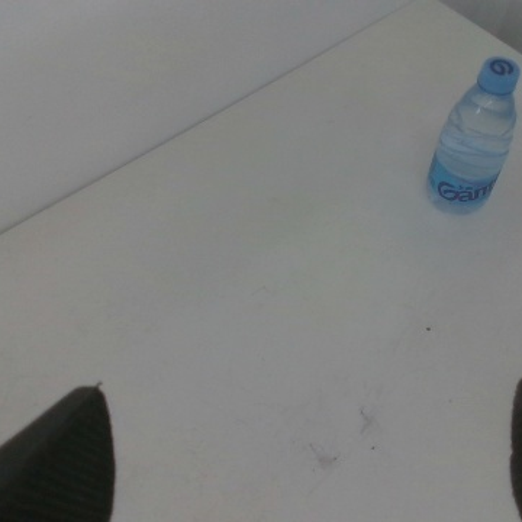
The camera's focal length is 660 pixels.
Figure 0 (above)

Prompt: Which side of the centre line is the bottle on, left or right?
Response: right

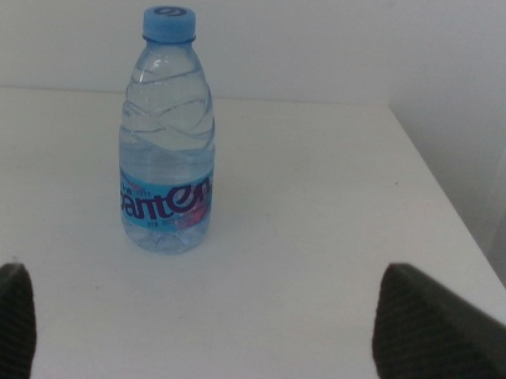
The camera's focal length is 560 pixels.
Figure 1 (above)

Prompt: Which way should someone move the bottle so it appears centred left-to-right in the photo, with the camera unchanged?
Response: right

